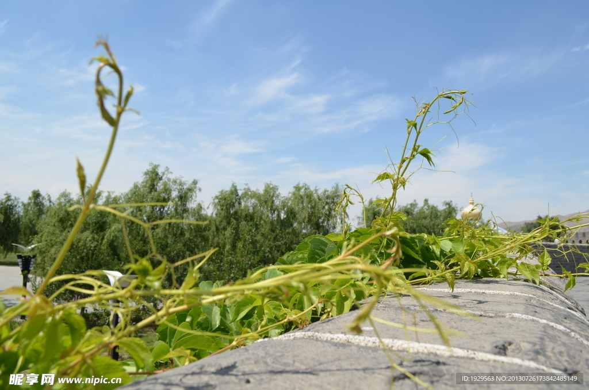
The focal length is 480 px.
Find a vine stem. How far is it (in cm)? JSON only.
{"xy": [100, 172], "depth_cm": 36.2}
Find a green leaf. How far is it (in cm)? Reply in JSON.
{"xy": [197, 343], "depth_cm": 54.3}
